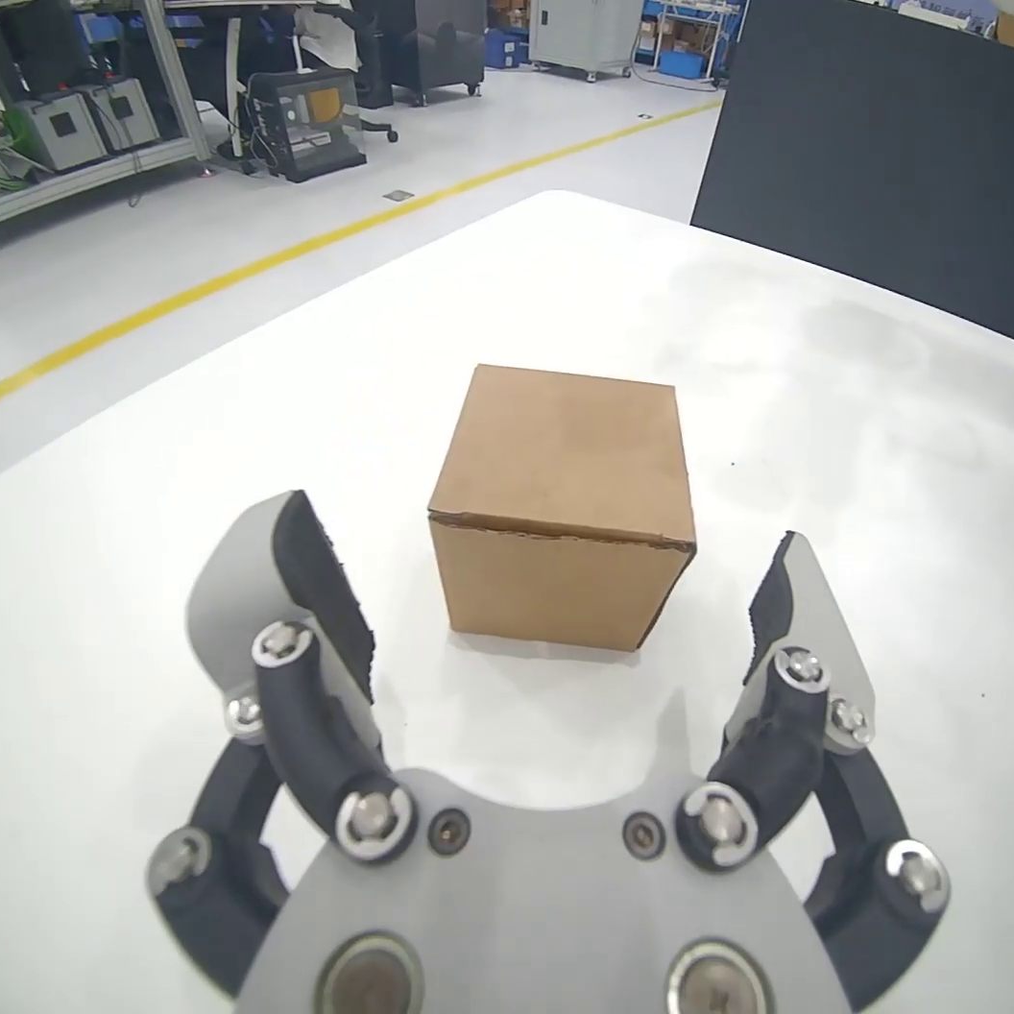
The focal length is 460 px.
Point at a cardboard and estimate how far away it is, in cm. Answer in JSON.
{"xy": [559, 505], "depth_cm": 14.4}
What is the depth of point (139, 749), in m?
0.164
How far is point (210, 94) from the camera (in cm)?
215.3
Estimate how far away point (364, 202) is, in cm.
216.1
